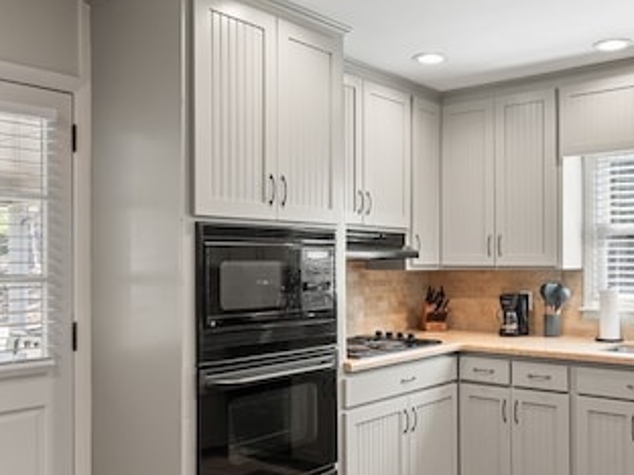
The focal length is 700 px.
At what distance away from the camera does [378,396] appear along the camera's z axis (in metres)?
3.31

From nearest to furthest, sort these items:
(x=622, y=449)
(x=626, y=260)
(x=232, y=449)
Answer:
1. (x=232, y=449)
2. (x=622, y=449)
3. (x=626, y=260)

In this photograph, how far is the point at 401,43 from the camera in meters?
3.47

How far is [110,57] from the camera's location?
9.50 feet

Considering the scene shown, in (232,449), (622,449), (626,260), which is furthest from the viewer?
(626,260)

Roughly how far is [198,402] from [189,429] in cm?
10

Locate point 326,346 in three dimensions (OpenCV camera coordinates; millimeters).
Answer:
(46, 490, 3108)

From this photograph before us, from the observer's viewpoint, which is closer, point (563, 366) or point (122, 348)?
point (122, 348)

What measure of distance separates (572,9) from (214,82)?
5.04 ft

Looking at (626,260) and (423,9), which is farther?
(626,260)

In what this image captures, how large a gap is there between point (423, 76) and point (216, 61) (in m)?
1.70

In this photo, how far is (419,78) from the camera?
410 centimetres

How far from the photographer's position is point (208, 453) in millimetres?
2594

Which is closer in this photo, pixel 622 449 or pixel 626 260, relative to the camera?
pixel 622 449

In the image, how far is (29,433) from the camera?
277 centimetres

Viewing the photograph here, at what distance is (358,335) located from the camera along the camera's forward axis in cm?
408

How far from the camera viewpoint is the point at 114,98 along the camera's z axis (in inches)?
113

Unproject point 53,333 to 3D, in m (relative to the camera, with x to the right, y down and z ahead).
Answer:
(-1.03, 0.39, 2.85)

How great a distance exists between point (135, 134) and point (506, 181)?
2244mm

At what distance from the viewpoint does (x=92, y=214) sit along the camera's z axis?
2947 mm

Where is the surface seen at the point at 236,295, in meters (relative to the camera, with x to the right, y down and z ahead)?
(-0.30, 0.23, 2.73)

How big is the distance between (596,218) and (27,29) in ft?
10.0

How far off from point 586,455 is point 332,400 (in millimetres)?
1323
